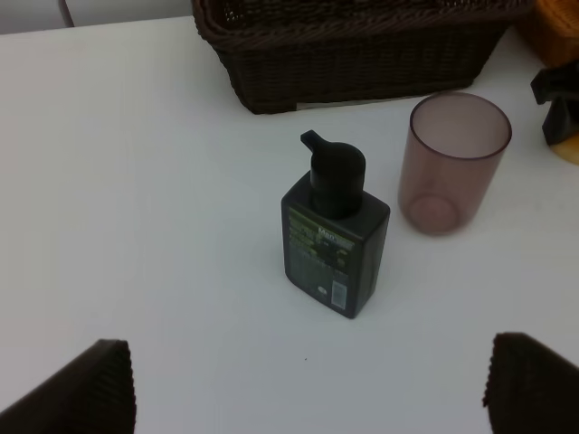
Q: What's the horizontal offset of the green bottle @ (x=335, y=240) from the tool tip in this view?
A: Something like 2.2 cm right.
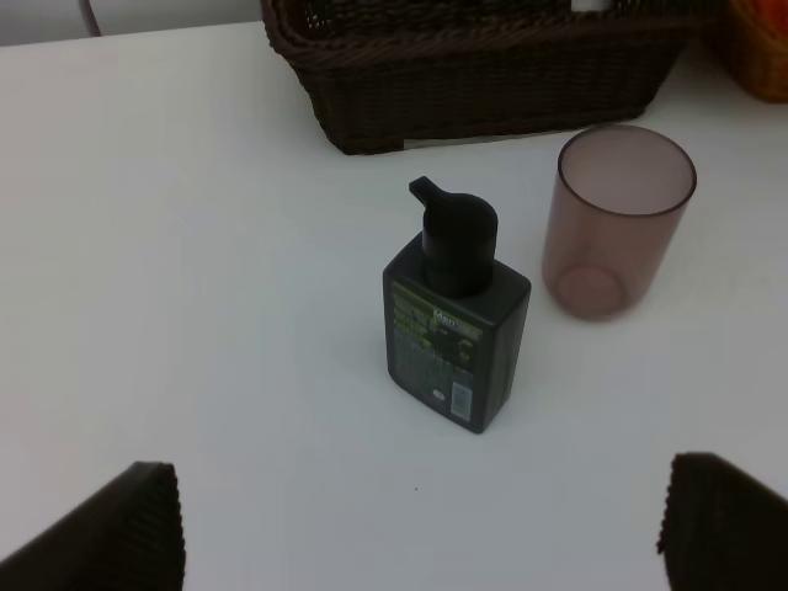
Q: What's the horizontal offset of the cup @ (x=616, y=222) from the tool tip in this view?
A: Something like 10.2 cm right.
